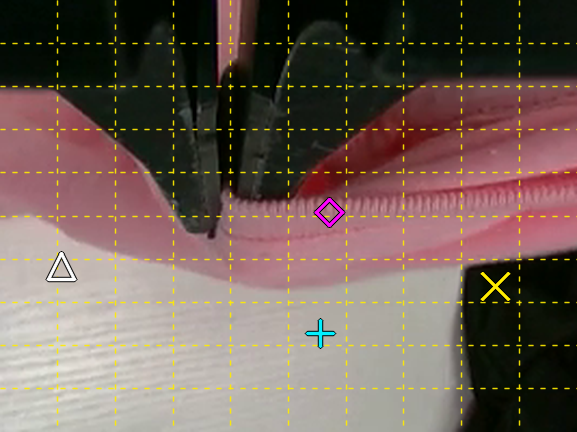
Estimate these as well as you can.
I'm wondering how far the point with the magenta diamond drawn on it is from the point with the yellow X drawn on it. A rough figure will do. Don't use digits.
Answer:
thirty-three centimetres
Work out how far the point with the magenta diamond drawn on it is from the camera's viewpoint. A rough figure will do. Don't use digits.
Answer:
fourteen centimetres
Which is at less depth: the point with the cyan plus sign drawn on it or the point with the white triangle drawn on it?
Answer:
the point with the white triangle drawn on it
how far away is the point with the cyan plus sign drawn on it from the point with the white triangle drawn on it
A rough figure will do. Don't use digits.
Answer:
thirteen centimetres
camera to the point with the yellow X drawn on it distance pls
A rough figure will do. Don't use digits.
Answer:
forty-five centimetres
